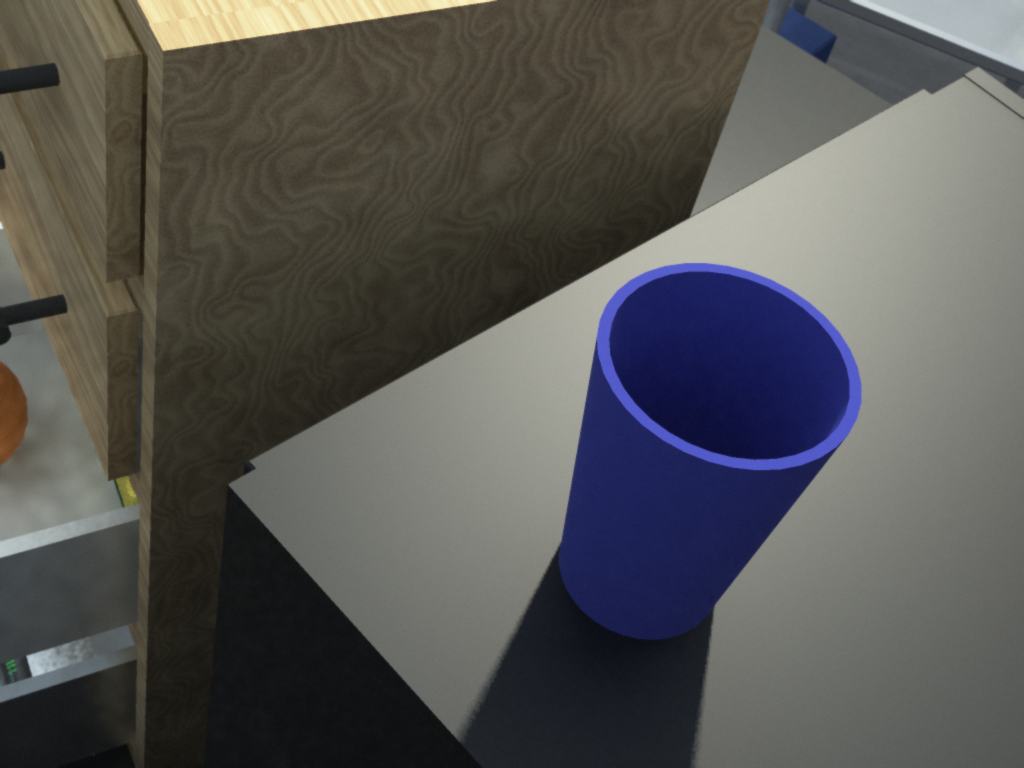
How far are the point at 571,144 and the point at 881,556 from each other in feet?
0.70

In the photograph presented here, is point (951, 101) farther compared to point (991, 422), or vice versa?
point (951, 101)

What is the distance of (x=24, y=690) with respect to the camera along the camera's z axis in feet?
2.49

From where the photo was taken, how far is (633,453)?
37.2cm

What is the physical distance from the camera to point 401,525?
1.452ft

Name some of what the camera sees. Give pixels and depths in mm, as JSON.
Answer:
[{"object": "cup", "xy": [715, 395], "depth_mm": 427}]

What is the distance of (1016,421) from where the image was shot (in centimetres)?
51.5

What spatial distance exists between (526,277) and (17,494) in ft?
0.99

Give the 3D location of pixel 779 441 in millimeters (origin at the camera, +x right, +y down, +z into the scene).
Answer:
(71, 15, 416)

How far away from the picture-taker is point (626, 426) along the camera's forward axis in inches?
14.50

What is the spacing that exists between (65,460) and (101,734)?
5.72 inches

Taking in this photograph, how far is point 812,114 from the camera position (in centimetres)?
134.0

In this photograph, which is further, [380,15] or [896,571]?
[380,15]

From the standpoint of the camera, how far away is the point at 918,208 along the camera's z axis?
22.75 inches

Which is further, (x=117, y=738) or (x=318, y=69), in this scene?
(x=117, y=738)

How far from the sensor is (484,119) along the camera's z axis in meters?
0.57

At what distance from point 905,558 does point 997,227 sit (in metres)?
0.17

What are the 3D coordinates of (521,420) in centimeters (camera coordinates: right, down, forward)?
(0.3, 1.1, 47.6)
